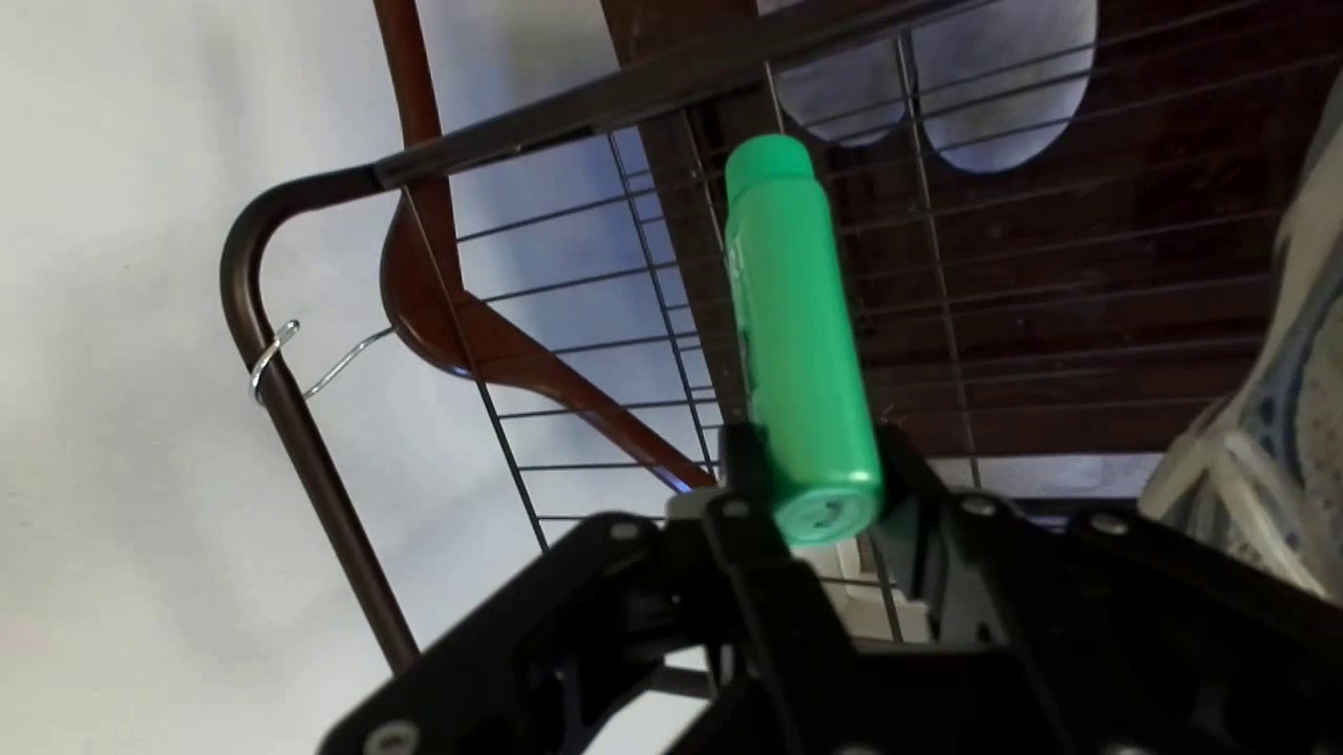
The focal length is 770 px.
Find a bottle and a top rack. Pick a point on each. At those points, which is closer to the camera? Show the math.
Bottle: at (803, 324), depth ≈ 16.1 cm
Top rack: at (630, 98), depth ≈ 28.4 cm
Depths: 16.1 < 28.4
Closer: bottle
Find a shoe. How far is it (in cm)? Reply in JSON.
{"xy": [1238, 473], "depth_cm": 18.0}
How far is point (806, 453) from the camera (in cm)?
14.6
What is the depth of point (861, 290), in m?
0.625
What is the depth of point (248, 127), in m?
0.608
